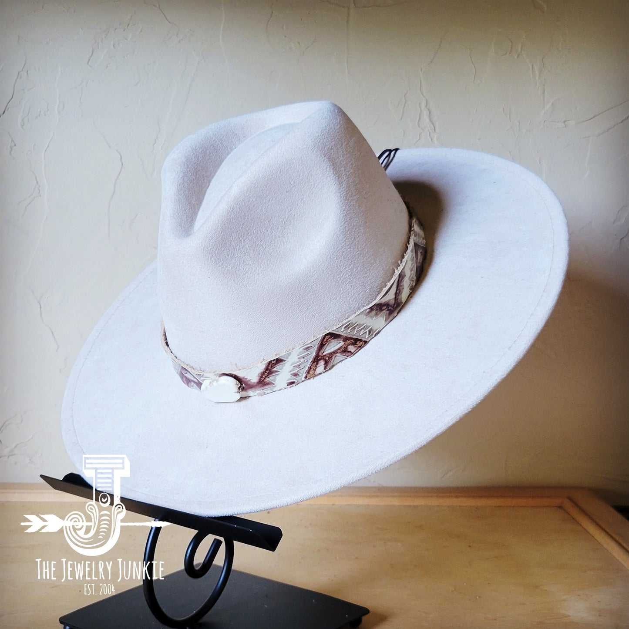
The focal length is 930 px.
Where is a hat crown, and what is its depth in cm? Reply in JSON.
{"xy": [272, 234], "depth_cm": 59.5}
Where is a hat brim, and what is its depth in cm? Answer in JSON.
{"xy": [367, 386], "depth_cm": 60.4}
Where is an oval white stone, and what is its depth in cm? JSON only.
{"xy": [221, 389], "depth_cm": 61.8}
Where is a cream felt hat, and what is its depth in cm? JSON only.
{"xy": [311, 309], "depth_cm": 59.8}
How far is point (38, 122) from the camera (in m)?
0.919
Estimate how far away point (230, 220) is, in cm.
58.4
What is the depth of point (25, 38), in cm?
90.9
